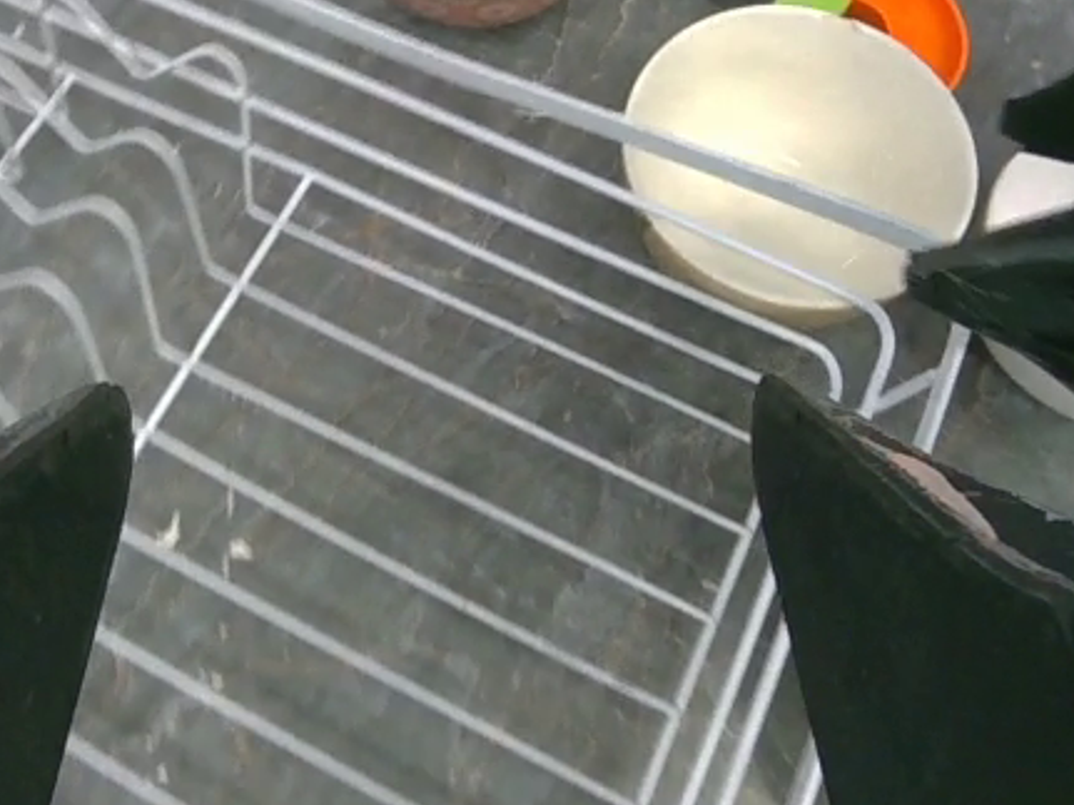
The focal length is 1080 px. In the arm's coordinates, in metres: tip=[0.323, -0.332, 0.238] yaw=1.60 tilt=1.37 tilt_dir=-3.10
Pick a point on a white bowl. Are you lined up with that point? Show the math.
White bowl: at (788, 88)
Going straight down, the gripper lands at: (475, 657)
Error right in the image ≈ 0.120 m
Error up in the image ≈ 0.193 m
Image right, in the arm's axes = (cos(yaw), sin(yaw)) = (cos(1.60), sin(1.60)) = (-0.029, 1.000)
Image up, in the arm's axes = (-sin(yaw), cos(yaw)) = (-1.000, -0.029)
Move = error right × image right + error up × image up = 0.120 × (-0.029, 1.000) + 0.193 × (-1.000, -0.029) = (-0.196, 0.114) m
Goal = tip + move = (0.323, -0.332) + (-0.196, 0.114) = (0.127, -0.218) m
Length of the move = √((-0.196)² + 0.114²) = 0.227 m
Lined up (within 0.02 m)? 0.227 ≥ 0.02, so no
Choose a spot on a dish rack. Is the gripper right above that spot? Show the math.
Dish rack: at (41, 158)
Going straight down, the gripper lands at: (475, 657)
Error right in the image ≈ -0.171 m
Error up in the image ≈ 0.192 m
Image right, in the arm's axes = (cos(yaw), sin(yaw)) = (cos(1.60), sin(1.60)) = (-0.029, 1.000)
Image up, in the arm's axes = (-sin(yaw), cos(yaw)) = (-1.000, -0.029)
Move = error right × image right + error up × image up = -0.171 × (-0.029, 1.000) + 0.192 × (-1.000, -0.029) = (-0.187, -0.177) m
Goal = tip + move = (0.323, -0.332) + (-0.187, -0.177) = (0.136, -0.509) m
Length of the move = √((-0.187)² + (-0.177)²) = 0.257 m
Lined up (within 0.02 m)? 0.257 ≥ 0.02, so no
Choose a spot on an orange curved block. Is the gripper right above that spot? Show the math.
Orange curved block: at (905, 6)
Going straight down, the gripper lands at: (475, 657)
Error right in the image ≈ 0.182 m
Error up in the image ≈ 0.251 m
Image right, in the arm's axes = (cos(yaw), sin(yaw)) = (cos(1.60), sin(1.60)) = (-0.029, 1.000)
Image up, in the arm's axes = (-sin(yaw), cos(yaw)) = (-1.000, -0.029)
Move = error right × image right + error up × image up = 0.182 × (-0.029, 1.000) + 0.251 × (-1.000, -0.029) = (-0.256, 0.175) m
Goal = tip + move = (0.323, -0.332) + (-0.256, 0.175) = (0.067, -0.157) m
Length of the move = √((-0.256)² + 0.175²) = 0.310 m
Lined up (within 0.02 m)? 0.310 ≥ 0.02, so no
